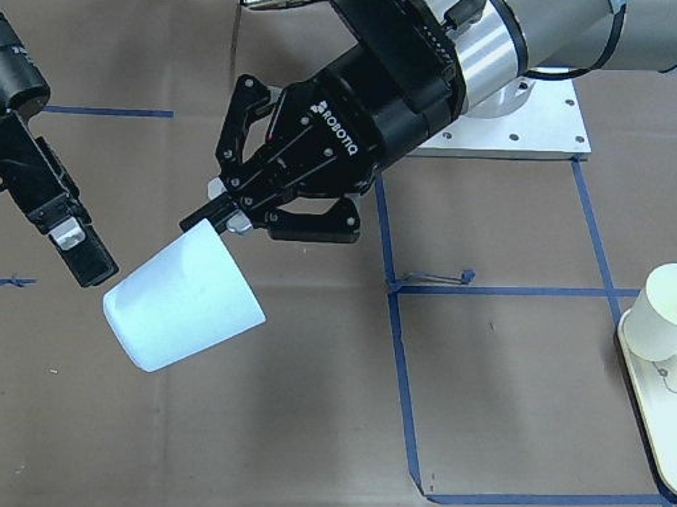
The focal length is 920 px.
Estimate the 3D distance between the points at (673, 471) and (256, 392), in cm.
41.0
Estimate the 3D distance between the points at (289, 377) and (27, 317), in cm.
27.5
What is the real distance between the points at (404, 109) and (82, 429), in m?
0.463
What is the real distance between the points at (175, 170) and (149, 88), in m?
0.129
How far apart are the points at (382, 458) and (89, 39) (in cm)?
64.6
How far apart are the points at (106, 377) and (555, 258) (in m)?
0.507
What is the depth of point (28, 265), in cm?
97.7
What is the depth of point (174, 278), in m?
0.562
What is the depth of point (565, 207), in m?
1.047
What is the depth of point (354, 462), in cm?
87.8
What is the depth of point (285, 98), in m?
0.586
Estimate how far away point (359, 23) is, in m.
0.507
